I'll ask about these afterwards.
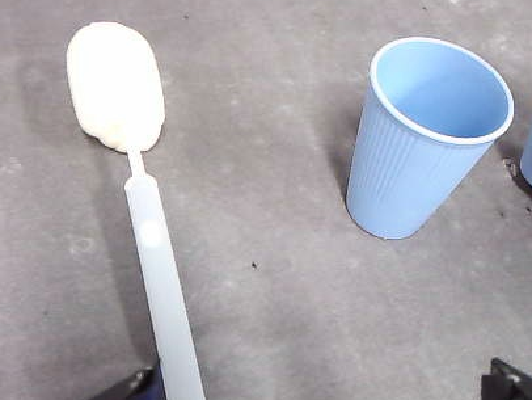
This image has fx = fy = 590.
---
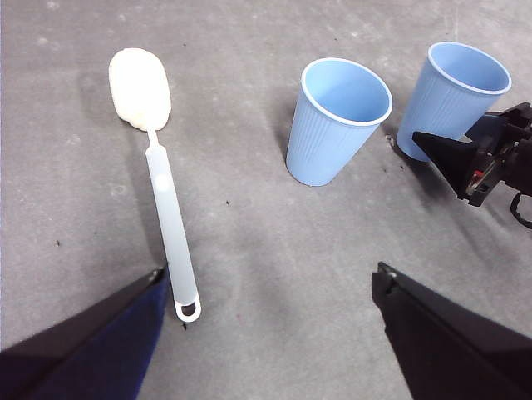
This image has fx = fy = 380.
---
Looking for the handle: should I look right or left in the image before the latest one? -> Left
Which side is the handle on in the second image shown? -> Left
